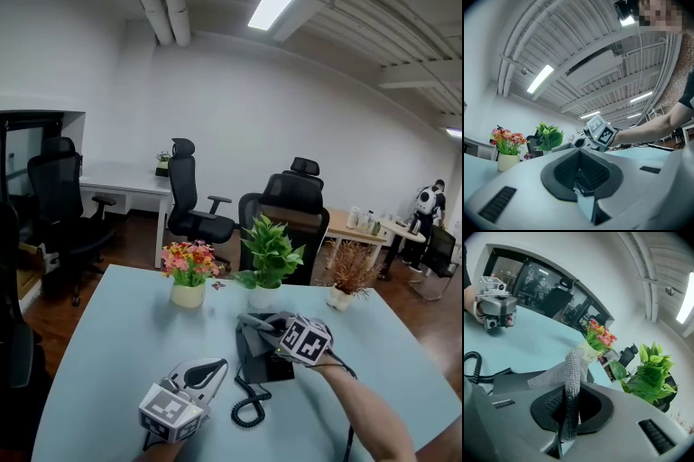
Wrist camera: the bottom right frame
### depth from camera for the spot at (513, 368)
12.9 centimeters

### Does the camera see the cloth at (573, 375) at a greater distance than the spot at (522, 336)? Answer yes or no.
no

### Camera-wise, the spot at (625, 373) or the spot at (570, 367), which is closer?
the spot at (570, 367)

